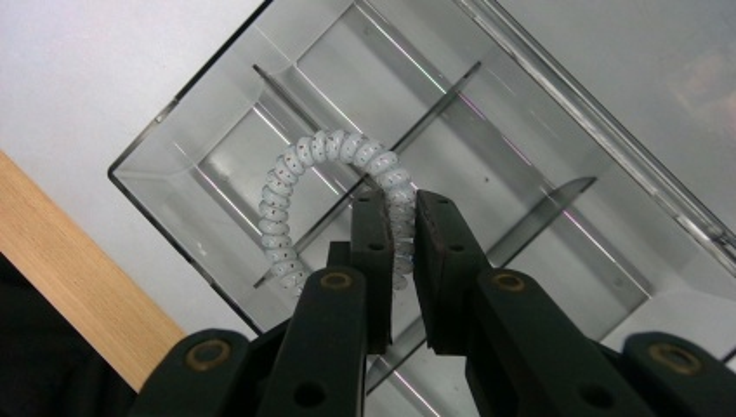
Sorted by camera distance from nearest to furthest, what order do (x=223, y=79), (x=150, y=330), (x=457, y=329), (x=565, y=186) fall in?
1. (x=457, y=329)
2. (x=223, y=79)
3. (x=565, y=186)
4. (x=150, y=330)

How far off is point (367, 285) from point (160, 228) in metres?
0.09

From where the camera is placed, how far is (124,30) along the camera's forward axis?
6.64 inches

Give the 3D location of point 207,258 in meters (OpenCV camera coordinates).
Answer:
(-0.060, 0.019, 0.141)

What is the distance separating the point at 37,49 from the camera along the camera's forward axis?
171 millimetres

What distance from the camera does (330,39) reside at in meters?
0.16

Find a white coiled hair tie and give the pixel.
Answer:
[299, 171]

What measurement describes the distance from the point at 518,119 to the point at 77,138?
0.647 feet

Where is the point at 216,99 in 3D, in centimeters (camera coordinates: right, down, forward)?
(-5.7, -4.1, 14.2)

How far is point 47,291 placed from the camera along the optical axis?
0.20m

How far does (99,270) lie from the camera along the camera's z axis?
7.62 inches

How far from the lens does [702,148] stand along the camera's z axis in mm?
154

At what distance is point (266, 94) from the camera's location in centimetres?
16.4

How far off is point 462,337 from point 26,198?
22.8 cm

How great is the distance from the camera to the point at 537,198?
0.521 ft

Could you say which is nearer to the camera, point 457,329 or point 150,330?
point 457,329

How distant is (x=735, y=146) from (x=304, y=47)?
0.600 feet
